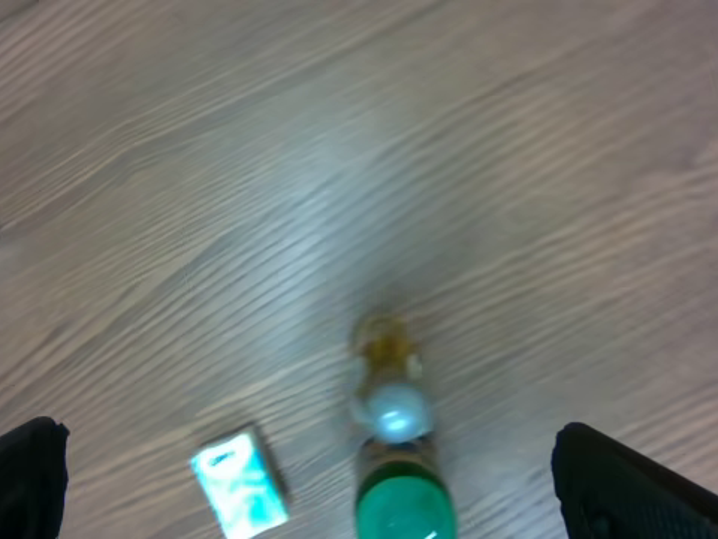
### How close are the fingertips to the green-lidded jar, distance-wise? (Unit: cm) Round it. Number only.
25

